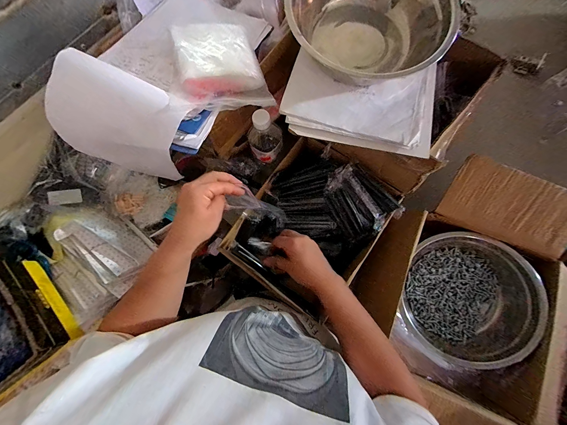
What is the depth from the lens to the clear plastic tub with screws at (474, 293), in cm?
52.3
